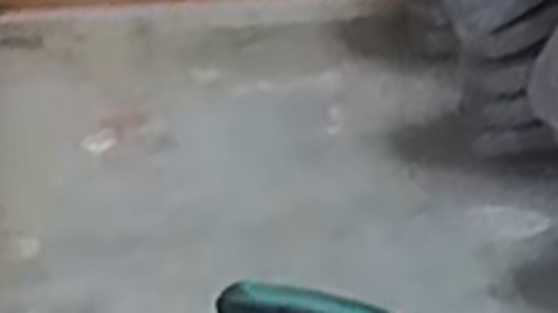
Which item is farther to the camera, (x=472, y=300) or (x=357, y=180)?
(x=357, y=180)

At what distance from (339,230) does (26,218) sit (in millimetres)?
97

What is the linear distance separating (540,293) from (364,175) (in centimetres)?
7.7

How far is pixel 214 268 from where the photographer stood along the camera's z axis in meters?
0.403

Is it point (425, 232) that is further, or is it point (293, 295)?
point (425, 232)

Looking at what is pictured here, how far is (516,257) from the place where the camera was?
1.342ft

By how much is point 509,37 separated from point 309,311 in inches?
5.02

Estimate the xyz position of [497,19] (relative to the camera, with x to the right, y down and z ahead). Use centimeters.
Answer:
(7.2, -4.5, 43.0)

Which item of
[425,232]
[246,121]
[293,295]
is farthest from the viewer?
[246,121]

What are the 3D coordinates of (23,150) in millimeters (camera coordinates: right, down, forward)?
(-85, -2, 453)

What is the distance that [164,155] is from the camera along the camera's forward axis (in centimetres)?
45.2

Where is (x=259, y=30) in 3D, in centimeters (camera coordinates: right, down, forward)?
(-0.8, -5.0, 52.4)

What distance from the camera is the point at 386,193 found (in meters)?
0.435

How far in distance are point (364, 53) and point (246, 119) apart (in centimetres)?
6.5

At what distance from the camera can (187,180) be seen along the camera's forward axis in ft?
1.434

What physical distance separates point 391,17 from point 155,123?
0.118m

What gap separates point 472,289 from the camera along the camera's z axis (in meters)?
0.397

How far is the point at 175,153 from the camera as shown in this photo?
45.2cm

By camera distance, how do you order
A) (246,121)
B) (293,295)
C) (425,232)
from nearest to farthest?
(293,295) < (425,232) < (246,121)

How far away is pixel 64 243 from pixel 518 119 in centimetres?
15.4

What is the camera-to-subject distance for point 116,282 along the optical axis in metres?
0.400

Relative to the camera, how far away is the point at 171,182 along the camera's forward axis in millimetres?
437
